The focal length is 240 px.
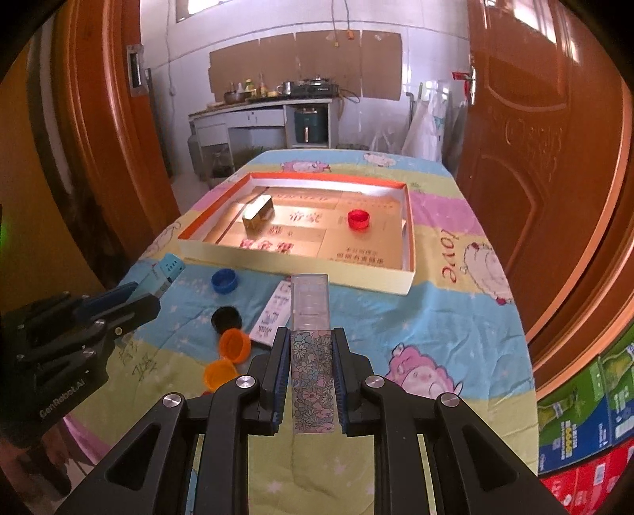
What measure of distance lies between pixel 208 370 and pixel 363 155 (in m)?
0.613

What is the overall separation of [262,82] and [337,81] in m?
0.687

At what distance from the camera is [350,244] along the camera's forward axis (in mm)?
310

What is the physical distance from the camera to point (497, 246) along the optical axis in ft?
2.063

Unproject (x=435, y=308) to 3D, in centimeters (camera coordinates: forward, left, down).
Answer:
(23.2, -12.9, 3.9)

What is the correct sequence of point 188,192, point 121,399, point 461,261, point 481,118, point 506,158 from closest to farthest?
1. point 121,399
2. point 461,261
3. point 506,158
4. point 481,118
5. point 188,192

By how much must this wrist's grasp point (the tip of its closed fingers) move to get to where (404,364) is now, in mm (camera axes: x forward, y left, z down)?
(62, -79, 44)

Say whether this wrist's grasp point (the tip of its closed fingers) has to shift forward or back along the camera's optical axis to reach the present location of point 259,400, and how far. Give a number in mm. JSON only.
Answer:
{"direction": "back", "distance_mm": 55}

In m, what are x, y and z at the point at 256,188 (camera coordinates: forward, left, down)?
(0.453, 0.111, -0.162)

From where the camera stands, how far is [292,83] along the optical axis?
5.453 feet

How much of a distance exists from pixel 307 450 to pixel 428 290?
0.640 feet

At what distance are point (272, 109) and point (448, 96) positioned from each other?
58.13 inches

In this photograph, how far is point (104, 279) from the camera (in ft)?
0.900

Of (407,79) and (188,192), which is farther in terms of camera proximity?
(188,192)

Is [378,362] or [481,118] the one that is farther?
[481,118]

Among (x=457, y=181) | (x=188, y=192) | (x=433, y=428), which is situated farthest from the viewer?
(x=188, y=192)

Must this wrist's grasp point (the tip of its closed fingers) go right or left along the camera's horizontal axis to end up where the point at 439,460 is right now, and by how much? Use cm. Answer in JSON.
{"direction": "right", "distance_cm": 3.7}

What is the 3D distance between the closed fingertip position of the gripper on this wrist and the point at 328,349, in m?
0.022

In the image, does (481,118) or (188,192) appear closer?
(481,118)

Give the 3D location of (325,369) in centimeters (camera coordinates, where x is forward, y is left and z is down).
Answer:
(10.4, -0.6, 4.4)

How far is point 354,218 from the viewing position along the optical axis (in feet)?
1.109

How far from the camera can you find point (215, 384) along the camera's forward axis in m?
0.181

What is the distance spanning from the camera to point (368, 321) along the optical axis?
0.746ft

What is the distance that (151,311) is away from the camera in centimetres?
13.7

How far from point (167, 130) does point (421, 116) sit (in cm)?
268.5

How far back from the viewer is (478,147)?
712 mm

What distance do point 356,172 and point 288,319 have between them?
402 mm
